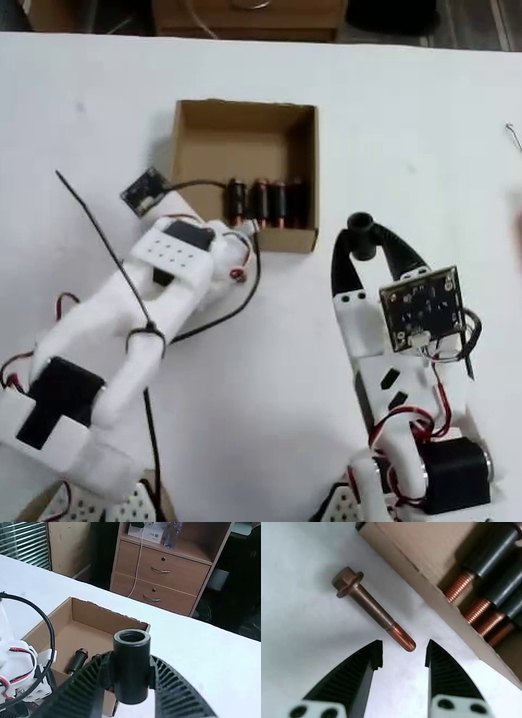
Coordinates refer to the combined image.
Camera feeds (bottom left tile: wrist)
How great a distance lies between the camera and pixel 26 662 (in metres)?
0.19

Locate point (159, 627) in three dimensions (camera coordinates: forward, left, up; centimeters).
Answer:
(50.2, -6.5, -1.7)

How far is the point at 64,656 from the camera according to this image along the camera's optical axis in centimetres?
37.6

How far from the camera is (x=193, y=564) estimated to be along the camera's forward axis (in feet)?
4.95

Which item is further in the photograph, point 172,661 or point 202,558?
point 202,558

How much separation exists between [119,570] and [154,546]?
12.42 inches

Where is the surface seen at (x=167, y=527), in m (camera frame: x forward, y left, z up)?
(1.549, -0.256, 0.630)

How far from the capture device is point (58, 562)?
1.71 m

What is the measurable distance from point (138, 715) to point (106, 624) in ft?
0.62

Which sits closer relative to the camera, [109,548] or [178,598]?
[178,598]

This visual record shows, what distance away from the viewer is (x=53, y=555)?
1625 mm

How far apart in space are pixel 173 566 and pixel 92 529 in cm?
97.8

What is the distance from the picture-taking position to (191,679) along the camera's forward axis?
0.39 m

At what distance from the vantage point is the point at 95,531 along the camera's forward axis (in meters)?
2.18

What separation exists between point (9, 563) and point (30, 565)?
0.158 feet

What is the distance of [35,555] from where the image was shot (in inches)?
56.34

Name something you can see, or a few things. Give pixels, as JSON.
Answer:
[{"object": "upright black sleeve", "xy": [132, 664]}]

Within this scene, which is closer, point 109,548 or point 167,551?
point 167,551
